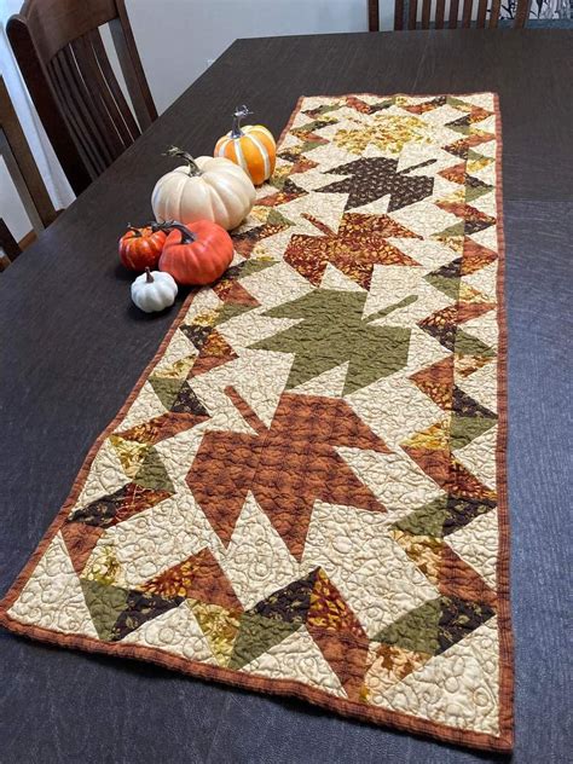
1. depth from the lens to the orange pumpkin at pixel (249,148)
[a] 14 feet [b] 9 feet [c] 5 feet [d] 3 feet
c
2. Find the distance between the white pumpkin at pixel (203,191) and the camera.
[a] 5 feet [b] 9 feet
a
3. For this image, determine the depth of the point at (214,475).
4 feet
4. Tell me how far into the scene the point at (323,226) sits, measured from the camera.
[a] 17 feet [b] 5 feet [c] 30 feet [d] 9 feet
b
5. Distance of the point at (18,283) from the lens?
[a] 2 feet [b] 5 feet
b
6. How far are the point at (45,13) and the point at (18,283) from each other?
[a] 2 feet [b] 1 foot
a
